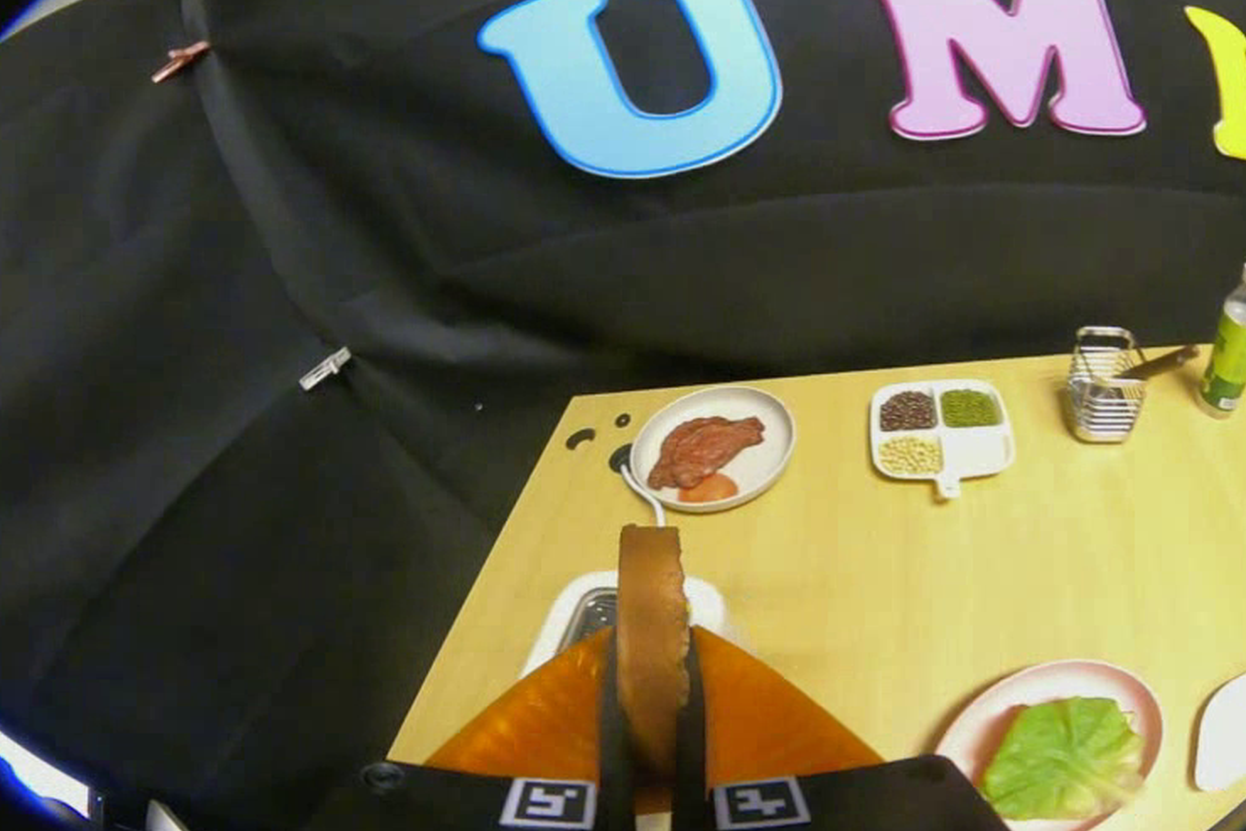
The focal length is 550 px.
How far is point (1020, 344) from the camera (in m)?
0.64
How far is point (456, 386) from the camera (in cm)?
87.9
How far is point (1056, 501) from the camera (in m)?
0.44
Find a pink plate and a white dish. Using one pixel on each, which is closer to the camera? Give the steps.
Pink plate: pixel (1058, 680), depth ≈ 29.8 cm
White dish: pixel (735, 402), depth ≈ 70.1 cm
Depths: 29.8 < 70.1
Answer: pink plate
